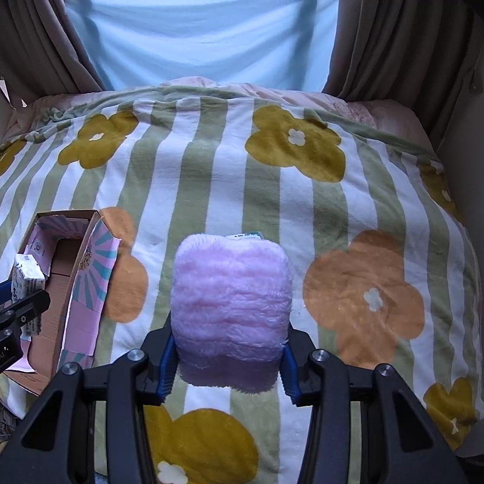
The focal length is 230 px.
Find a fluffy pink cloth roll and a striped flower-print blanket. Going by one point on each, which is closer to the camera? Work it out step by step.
Fluffy pink cloth roll: at (230, 305), depth ~ 8.5 cm
Striped flower-print blanket: at (359, 207), depth ~ 39.3 cm
Depths: 8.5 < 39.3
Closer to the camera: fluffy pink cloth roll
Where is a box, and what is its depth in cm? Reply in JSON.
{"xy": [73, 246], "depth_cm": 40.9}
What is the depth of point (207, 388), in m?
0.309
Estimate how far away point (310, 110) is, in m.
0.519
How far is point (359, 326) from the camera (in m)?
0.333
